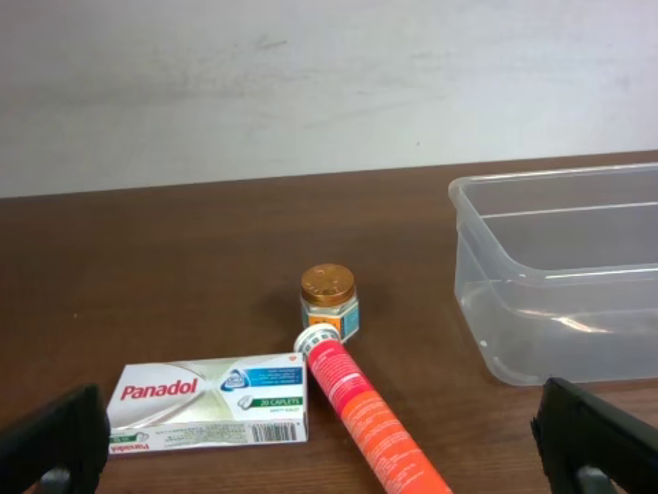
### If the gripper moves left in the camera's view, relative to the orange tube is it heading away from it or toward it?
away from it

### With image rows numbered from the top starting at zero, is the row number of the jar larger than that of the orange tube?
no

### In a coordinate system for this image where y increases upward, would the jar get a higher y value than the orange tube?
yes

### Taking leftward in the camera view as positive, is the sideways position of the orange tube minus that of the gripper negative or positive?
negative

